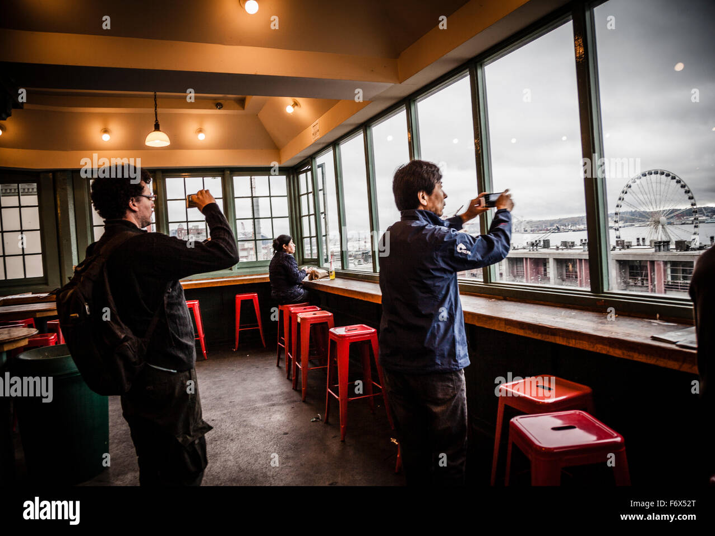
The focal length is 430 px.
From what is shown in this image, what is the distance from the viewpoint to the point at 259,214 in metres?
7.16

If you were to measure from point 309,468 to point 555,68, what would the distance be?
288 cm

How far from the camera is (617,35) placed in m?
2.18

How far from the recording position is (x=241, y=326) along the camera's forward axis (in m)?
6.64

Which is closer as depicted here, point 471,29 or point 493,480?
point 493,480

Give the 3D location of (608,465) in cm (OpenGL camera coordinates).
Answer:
(89, -70, -152)

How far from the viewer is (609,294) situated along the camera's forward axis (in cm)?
228

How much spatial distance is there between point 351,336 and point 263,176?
4722 mm

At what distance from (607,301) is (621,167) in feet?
2.30

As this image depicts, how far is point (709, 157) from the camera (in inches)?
72.4

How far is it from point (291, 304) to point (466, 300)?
259cm

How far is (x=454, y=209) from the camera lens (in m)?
3.48

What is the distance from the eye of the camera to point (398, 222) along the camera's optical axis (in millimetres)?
1826

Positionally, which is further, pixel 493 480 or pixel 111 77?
pixel 111 77

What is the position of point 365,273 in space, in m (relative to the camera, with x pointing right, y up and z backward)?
(0.09, -0.06, -4.97)

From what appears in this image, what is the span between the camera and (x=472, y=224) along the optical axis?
3.30 metres

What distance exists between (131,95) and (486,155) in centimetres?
533

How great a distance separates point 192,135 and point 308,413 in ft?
15.7

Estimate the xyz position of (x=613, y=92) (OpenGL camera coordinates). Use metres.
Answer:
(1.32, 0.90, -2.22)

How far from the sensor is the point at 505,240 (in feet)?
5.72
